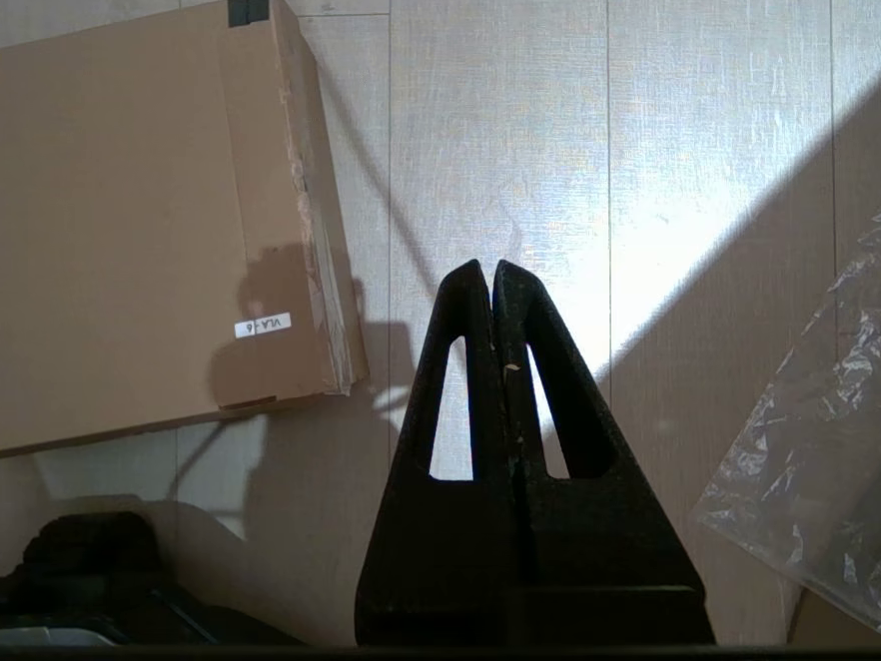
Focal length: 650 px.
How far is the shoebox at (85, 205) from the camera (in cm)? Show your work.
Physical span ≈ 29.9 cm
Endpoints: (55, 37), (127, 431)
Span in pixels = √((127 − 55)² + (431 − 37)²) = 401 px
Distance = focal length × physical span ÷ span in pixels = 650 × 29.9 ÷ 401 = 48.5 cm
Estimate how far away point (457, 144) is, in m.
0.58
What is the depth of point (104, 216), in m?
0.46
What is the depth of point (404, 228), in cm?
58.7
